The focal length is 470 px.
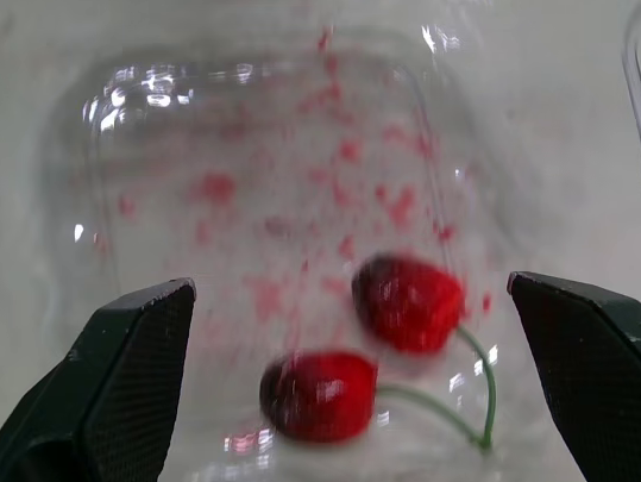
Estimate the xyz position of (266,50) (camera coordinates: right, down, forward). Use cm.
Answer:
(-1.7, -5.9, 14.6)

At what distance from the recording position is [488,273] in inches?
5.78

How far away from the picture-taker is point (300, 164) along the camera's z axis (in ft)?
0.47

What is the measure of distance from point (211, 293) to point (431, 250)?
0.07 meters

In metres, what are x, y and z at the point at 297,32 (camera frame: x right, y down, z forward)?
(-0.007, -0.065, 0.148)

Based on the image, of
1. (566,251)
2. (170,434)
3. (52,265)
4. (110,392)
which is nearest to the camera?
(110,392)

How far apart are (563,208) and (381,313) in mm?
72

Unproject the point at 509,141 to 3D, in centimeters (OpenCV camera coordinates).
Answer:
(6.2, -3.3, 15.4)

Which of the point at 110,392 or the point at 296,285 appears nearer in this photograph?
the point at 110,392

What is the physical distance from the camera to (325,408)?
121mm

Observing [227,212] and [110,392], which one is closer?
[110,392]

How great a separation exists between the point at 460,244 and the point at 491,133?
39 mm

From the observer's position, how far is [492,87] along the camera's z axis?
0.15 meters

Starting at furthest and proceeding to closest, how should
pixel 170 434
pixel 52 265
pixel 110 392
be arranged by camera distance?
1. pixel 52 265
2. pixel 170 434
3. pixel 110 392

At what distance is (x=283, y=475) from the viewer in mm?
130

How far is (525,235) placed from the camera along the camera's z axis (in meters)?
0.15

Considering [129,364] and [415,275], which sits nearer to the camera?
[129,364]

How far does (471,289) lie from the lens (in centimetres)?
14.5

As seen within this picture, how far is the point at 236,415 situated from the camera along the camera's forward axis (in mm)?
131

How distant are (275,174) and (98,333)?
0.08 metres

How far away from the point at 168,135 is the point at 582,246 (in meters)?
0.14

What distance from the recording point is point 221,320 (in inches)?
5.29

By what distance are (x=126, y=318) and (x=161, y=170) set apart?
76 mm
